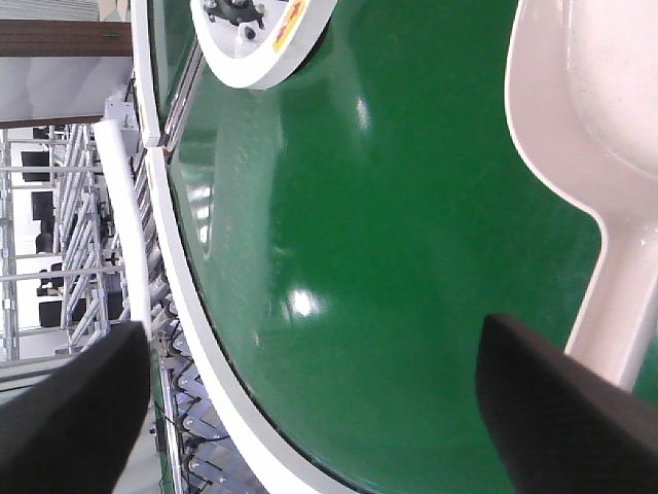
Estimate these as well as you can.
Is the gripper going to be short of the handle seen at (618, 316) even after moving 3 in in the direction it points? Yes.
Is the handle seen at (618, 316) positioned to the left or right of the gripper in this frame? right
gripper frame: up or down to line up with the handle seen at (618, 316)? Down.
